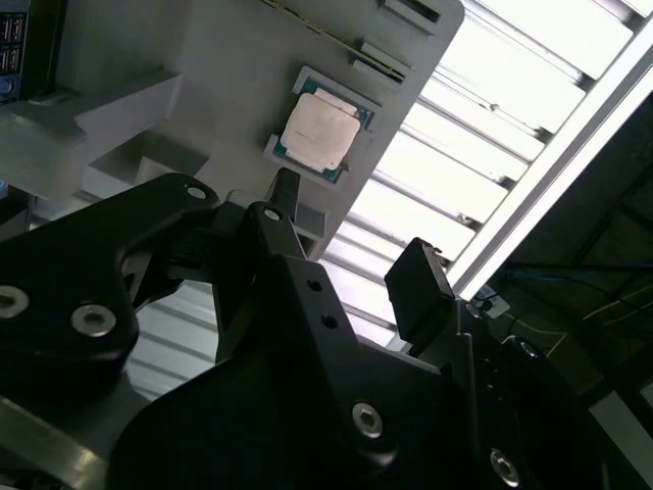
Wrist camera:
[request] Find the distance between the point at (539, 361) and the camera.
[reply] Approximately 10.7 centimeters.
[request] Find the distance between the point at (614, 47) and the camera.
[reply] Approximately 25.5 centimeters.
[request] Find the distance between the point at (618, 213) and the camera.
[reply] Approximately 119.5 centimeters.
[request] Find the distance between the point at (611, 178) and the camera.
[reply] Approximately 114.5 centimeters.
